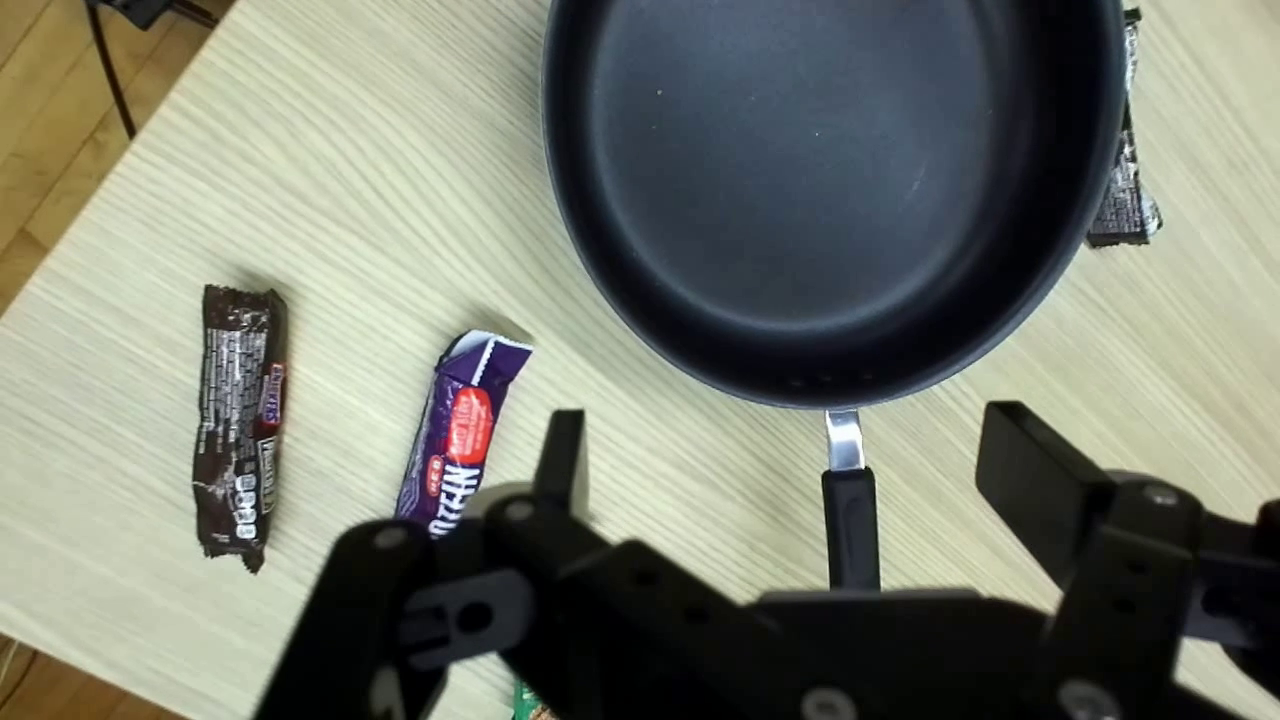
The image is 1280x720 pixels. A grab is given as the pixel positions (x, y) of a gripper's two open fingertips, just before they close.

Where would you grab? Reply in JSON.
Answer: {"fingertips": [[184, 424], [305, 433]]}

